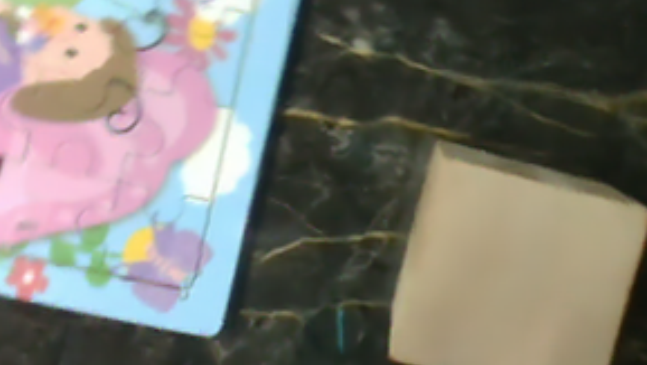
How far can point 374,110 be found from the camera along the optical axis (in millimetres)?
331

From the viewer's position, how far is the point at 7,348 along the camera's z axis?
35.1 centimetres

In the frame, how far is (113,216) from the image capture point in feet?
1.11

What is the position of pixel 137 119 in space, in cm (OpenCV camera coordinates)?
(-6.0, -2.0, 33.4)

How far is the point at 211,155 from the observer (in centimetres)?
33.4

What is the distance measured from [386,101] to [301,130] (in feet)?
0.10

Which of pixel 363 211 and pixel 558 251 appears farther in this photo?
pixel 363 211

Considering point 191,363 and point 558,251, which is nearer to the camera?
point 558,251

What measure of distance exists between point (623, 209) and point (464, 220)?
0.04m

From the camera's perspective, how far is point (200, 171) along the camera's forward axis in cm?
33.5

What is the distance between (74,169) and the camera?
338 mm

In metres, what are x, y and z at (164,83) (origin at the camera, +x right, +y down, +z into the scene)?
(-0.051, -0.032, 0.332)

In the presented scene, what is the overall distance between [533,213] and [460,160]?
0.03m

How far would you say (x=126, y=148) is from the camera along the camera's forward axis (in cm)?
33.5

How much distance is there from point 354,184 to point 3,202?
11.4cm

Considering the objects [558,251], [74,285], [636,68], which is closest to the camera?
[558,251]

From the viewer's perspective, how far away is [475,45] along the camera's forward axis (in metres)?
0.33

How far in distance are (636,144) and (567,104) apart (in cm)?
2.7

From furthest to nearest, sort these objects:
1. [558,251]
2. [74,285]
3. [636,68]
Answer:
1. [74,285]
2. [636,68]
3. [558,251]

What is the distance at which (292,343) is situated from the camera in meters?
0.34

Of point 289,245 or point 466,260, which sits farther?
point 289,245

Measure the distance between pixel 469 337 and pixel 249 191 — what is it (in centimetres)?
9.5

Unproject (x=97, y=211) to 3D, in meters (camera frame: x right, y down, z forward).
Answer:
(-0.073, 0.009, 0.339)
